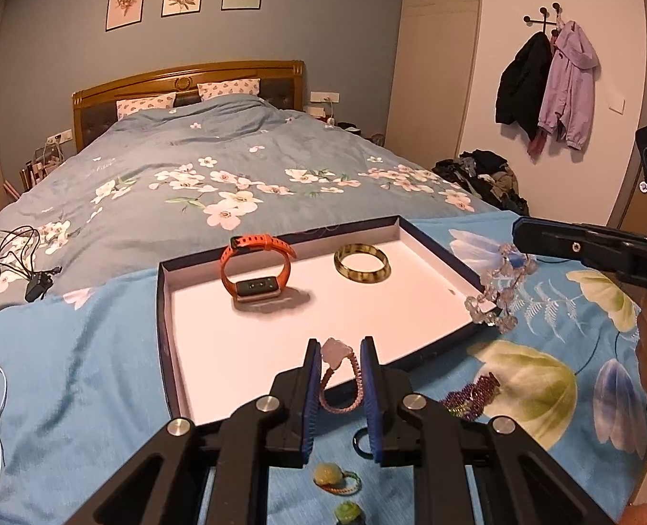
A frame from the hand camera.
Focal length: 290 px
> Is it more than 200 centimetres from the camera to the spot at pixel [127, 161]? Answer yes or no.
no
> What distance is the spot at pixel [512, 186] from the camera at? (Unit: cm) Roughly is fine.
144 centimetres
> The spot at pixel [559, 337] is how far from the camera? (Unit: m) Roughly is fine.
0.24 metres
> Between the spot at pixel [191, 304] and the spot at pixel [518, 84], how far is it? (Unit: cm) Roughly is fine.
179 centimetres
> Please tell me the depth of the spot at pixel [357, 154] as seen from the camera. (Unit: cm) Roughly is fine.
108 centimetres
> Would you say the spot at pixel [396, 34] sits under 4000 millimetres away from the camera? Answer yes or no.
yes
